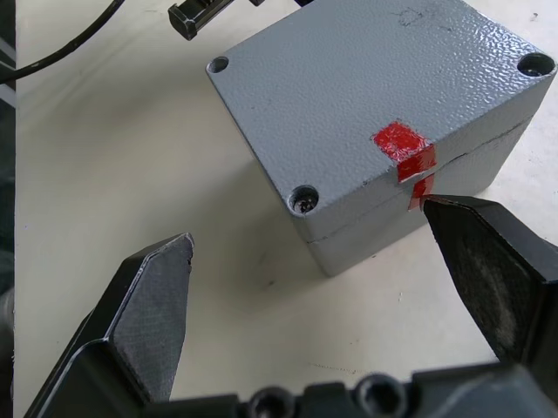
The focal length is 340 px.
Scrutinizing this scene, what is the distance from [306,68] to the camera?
110 millimetres

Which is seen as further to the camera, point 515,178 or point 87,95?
point 87,95

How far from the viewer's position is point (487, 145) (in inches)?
4.17

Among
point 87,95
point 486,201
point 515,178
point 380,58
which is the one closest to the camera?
point 486,201

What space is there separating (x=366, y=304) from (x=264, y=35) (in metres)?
0.108

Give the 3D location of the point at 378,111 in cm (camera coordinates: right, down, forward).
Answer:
(2.8, -2.7, 9.7)

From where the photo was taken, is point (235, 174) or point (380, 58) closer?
point (380, 58)

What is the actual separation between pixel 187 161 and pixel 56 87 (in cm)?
14.2

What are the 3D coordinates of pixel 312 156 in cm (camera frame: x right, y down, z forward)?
(0.9, -1.4, 9.5)

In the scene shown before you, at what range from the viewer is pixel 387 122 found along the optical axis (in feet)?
0.310

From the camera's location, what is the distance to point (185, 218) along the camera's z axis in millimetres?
169

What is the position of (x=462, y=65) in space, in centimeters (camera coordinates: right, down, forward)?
(5.2, -4.1, 9.7)

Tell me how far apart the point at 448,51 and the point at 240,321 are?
12.1 cm

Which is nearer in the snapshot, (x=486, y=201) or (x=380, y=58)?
(x=486, y=201)

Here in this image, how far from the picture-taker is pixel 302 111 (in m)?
0.102

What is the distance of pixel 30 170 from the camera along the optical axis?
0.215m

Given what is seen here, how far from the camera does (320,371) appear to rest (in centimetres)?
12.6

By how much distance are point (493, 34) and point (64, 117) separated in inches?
9.78

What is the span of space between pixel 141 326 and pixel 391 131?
0.078 metres

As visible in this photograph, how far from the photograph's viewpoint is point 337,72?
106 mm

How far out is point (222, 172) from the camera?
0.576ft

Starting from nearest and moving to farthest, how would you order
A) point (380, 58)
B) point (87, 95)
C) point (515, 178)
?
point (380, 58) < point (515, 178) < point (87, 95)

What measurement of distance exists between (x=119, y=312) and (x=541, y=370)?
0.080m
